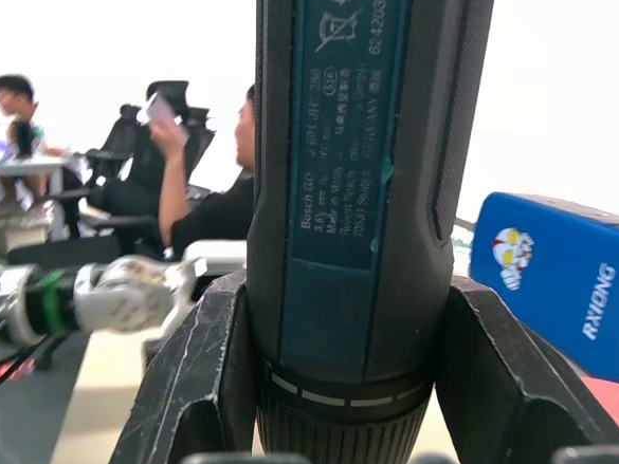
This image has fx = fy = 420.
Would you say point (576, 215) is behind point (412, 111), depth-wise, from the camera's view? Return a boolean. true
